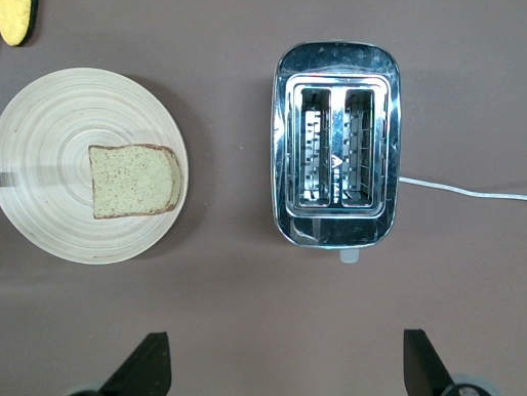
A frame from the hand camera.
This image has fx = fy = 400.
Could you say which is larger in real life, the toaster or the toast? -> The toaster.
In comparison with the plate @ <43, 201>, is the toast positioned left or right in the photo? -> Right.
Considering the location of the toast @ <133, 182>, what displacement along the camera's left/right, up/down and forward/back would the toaster @ <335, 147> need to reach it? In millimeters, please. -> 302 millimeters to the left, 38 millimeters down and 128 millimeters forward.
